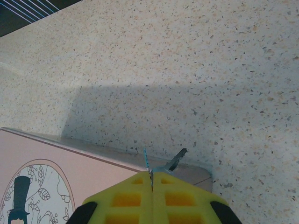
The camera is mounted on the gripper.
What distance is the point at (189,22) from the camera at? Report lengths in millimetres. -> 216
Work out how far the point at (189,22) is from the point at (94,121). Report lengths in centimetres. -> 17.9
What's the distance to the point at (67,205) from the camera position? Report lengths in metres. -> 0.134
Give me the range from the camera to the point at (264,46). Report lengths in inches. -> 6.7
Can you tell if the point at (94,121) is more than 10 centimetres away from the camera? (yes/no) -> Yes.
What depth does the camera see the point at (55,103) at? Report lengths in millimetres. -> 319
